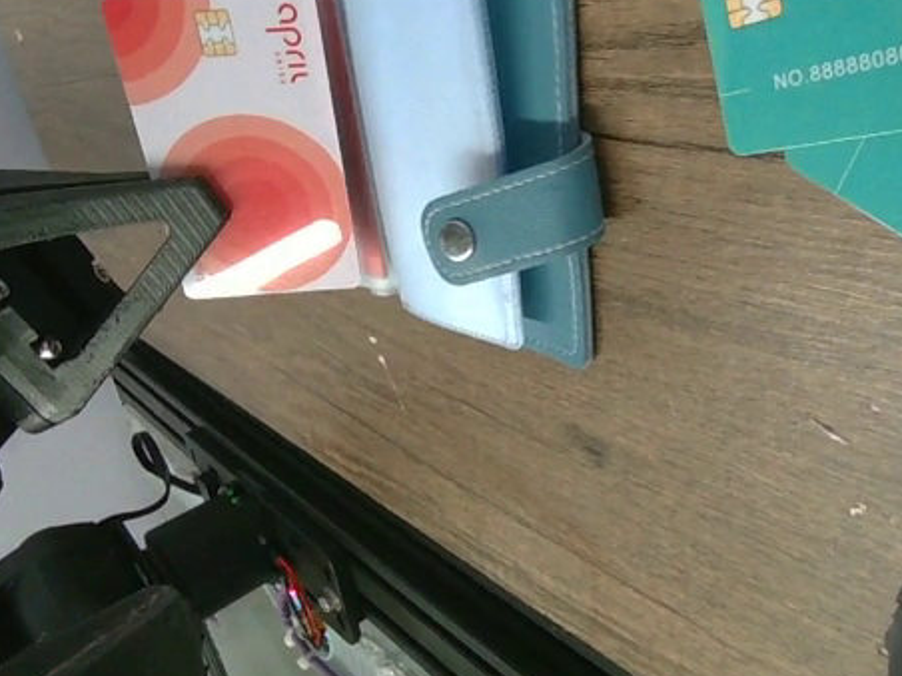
**Question:** Is the gripper's aim off from the card holder seen at (x=529, y=224) by more than 2 in?
**Answer:** no

**Question:** gripper goes 2 in forward, fingertips short of the card holder seen at (x=529, y=224)?
**Answer:** yes

